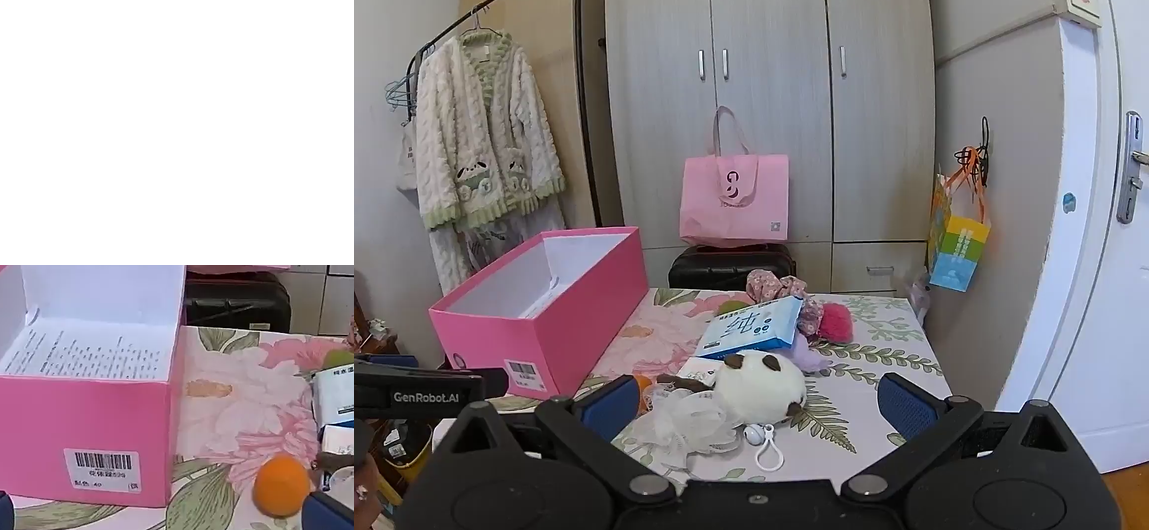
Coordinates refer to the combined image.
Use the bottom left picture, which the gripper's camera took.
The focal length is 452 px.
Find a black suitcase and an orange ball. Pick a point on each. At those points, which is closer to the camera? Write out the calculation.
Black suitcase: pixel (240, 301), depth ≈ 93.1 cm
Orange ball: pixel (282, 484), depth ≈ 29.1 cm
Comparison: 29.1 < 93.1
Answer: orange ball
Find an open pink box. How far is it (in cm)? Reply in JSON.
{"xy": [33, 429], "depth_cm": 27.5}
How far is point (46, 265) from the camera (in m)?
0.50
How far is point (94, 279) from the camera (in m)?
0.50
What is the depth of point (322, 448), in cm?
34.5
